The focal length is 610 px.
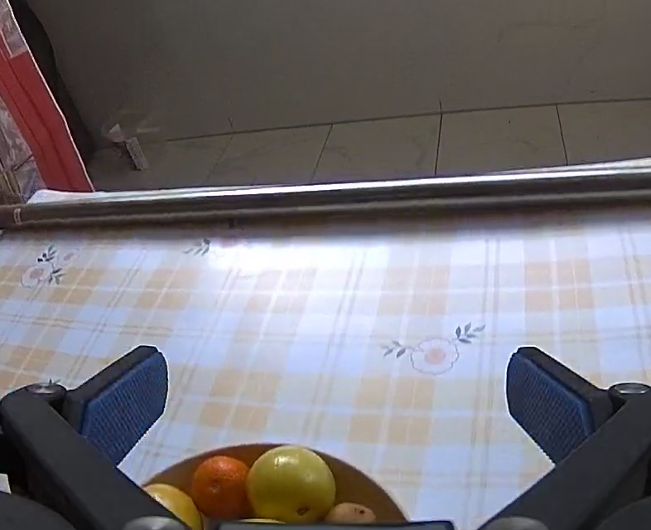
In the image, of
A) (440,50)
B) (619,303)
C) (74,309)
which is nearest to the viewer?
(619,303)

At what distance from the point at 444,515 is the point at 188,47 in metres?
1.511

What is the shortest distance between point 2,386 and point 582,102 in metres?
1.422

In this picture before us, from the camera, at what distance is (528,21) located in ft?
4.325

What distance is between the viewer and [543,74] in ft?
4.606

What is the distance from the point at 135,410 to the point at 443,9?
142.1cm

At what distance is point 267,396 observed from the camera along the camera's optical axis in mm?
412

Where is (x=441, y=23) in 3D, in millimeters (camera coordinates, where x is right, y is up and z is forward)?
(277, 571, 1379)

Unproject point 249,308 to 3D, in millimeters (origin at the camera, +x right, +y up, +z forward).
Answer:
(-59, -34, 482)

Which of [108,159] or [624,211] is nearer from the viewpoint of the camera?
[624,211]

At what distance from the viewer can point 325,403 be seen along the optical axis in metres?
0.398

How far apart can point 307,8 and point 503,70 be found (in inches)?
20.04

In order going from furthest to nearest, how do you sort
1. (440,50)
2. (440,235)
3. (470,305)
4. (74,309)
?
(440,50) > (74,309) > (440,235) > (470,305)

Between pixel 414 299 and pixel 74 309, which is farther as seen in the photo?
pixel 74 309

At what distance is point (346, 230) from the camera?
52.2 centimetres

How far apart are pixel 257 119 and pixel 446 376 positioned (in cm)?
141.1

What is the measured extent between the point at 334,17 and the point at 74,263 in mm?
1074

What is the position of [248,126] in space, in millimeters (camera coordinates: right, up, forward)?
(-218, 389, 1714)

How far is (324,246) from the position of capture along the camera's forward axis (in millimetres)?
515

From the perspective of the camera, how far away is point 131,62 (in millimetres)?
1639

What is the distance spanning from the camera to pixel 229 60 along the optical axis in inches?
62.11

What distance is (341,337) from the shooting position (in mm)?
437

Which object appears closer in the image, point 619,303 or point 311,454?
point 311,454
